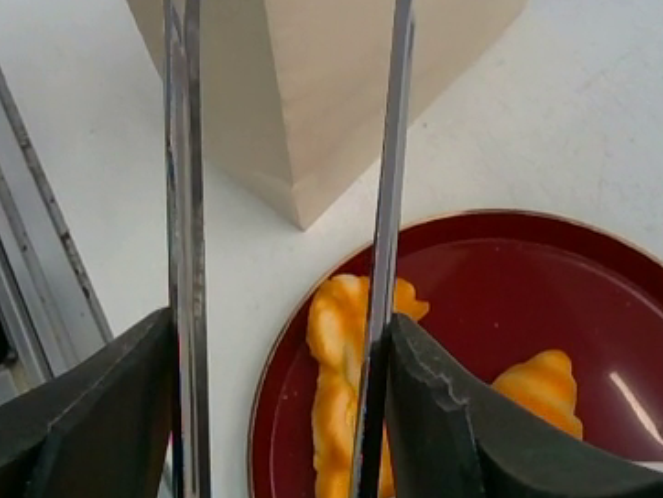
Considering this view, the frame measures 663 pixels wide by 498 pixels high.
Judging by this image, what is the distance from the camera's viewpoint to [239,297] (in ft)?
1.577

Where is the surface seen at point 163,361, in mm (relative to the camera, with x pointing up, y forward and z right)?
(-21, 133, -31)

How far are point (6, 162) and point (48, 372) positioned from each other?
17.8 cm

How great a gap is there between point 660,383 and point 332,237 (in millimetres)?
226

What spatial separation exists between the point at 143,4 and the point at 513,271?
0.281 meters

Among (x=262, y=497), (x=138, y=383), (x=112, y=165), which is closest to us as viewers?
(x=138, y=383)

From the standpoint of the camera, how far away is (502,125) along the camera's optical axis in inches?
20.72

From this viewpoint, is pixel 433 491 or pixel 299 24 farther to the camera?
pixel 299 24

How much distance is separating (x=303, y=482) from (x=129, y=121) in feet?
0.987

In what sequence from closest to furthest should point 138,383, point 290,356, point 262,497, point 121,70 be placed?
point 138,383, point 262,497, point 290,356, point 121,70

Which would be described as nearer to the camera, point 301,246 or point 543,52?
point 301,246

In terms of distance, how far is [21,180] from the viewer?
541mm

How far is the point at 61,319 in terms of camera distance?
1.618ft

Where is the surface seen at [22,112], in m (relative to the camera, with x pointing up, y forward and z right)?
(0.108, 0.558, -0.244)

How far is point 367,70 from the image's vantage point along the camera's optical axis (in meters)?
0.400

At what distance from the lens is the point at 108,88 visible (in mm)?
562

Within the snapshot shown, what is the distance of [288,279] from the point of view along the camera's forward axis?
484mm

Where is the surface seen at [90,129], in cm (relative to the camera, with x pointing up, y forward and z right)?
(9.2, 54.7, -18.6)

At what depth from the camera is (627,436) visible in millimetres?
426

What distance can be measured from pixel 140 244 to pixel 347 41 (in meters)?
0.225

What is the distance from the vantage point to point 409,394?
11.2 cm

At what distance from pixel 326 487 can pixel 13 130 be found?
1.239ft

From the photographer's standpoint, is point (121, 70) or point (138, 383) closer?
point (138, 383)
